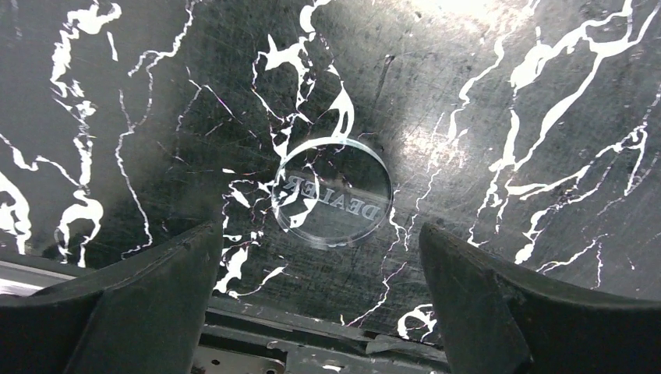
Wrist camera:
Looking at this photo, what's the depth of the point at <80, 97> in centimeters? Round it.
16 cm
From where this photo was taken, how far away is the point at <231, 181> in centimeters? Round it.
18 cm
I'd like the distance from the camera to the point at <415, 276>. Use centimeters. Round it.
21 cm
